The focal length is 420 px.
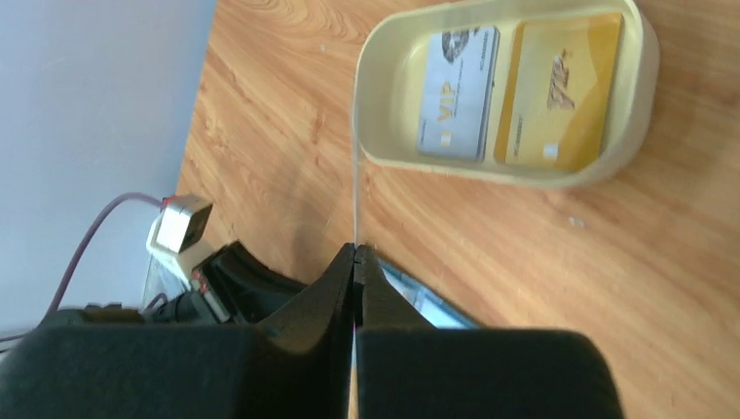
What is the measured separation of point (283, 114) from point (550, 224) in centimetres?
32.1

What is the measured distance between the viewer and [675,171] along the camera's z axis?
0.202 m

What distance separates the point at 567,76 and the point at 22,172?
0.732 m

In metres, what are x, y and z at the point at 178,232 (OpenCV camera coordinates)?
(-0.158, 0.019, 0.349)

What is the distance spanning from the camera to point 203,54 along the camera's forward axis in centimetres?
65.9

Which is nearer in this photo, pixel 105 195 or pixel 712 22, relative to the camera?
pixel 712 22

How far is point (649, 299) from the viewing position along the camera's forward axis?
8.36 inches

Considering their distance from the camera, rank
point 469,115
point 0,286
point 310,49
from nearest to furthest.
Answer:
1. point 469,115
2. point 310,49
3. point 0,286

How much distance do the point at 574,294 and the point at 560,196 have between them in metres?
0.057

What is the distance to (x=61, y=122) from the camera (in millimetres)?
606

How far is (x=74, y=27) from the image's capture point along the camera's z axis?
55.0 cm

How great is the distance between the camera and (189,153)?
68.3 centimetres

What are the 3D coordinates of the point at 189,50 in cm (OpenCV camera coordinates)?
(-27.9, -24.6, 64.2)

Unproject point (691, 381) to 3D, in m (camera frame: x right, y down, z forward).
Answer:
(0.156, 0.083, 0.201)

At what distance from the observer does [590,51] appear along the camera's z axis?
220 mm

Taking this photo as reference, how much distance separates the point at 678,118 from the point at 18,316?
0.967 metres

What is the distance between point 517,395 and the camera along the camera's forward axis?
0.100 feet

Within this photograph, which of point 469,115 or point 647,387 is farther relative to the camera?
point 469,115

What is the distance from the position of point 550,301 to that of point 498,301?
1.42 inches

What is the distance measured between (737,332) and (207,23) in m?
0.699

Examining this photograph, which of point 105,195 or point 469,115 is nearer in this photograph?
point 469,115

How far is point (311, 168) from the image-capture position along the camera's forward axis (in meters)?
0.432

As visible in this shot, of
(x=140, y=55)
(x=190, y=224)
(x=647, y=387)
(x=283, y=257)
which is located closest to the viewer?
(x=647, y=387)
